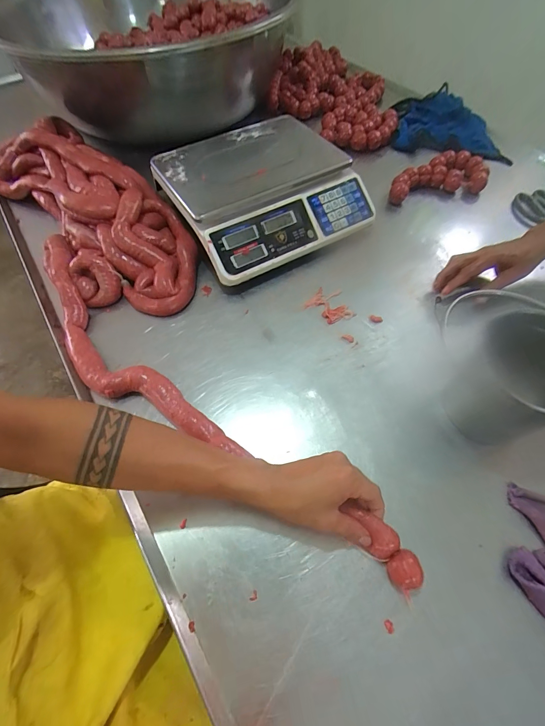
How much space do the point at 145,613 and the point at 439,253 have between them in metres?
0.73

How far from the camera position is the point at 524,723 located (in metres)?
0.32

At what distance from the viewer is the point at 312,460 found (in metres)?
0.38

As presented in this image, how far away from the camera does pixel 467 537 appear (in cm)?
39.7

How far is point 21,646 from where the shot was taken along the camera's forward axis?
30.2 centimetres

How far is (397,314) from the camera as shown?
56.3 cm

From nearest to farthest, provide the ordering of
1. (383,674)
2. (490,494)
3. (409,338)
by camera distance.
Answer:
(383,674) → (490,494) → (409,338)

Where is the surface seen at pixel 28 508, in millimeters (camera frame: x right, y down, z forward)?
(-290, 173, 397)

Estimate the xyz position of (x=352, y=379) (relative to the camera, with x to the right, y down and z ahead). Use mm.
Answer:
(120, 26, 504)

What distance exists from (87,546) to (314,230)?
0.58 metres

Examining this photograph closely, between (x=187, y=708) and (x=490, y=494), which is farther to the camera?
(x=490, y=494)

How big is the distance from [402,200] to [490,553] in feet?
2.05

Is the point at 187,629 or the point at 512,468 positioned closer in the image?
the point at 187,629

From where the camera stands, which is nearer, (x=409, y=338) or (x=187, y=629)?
(x=187, y=629)

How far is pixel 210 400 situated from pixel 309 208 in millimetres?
383

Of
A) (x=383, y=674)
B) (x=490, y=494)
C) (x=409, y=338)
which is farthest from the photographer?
(x=409, y=338)

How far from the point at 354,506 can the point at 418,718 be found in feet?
0.65

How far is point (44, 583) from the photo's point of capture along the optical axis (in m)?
0.33

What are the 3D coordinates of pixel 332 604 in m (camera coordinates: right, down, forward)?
(0.066, 0.263, 0.365)

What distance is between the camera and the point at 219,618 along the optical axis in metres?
0.36

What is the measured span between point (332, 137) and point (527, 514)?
84.7 centimetres

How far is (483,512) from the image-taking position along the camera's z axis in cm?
40.7

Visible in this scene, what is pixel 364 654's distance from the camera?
343 millimetres
